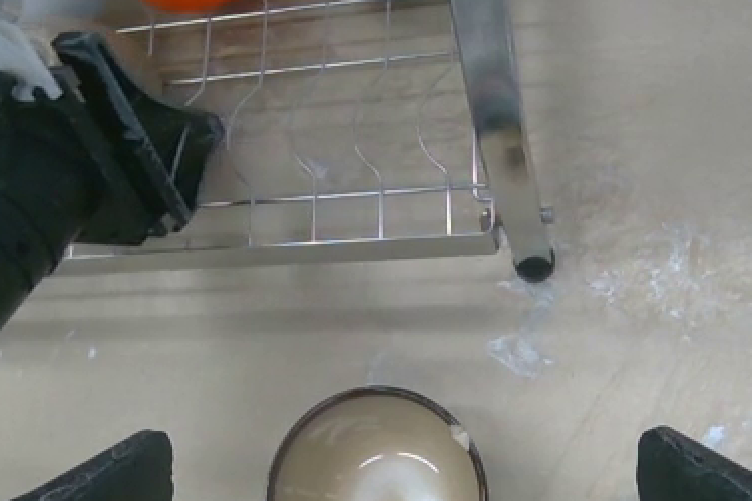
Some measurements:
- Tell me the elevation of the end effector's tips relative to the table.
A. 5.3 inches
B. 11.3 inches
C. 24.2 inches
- B
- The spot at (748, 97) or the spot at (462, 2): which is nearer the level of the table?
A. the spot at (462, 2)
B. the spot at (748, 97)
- B
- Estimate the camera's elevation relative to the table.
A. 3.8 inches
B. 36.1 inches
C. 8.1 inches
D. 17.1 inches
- D
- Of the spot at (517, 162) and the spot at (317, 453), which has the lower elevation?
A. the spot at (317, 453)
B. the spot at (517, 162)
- A
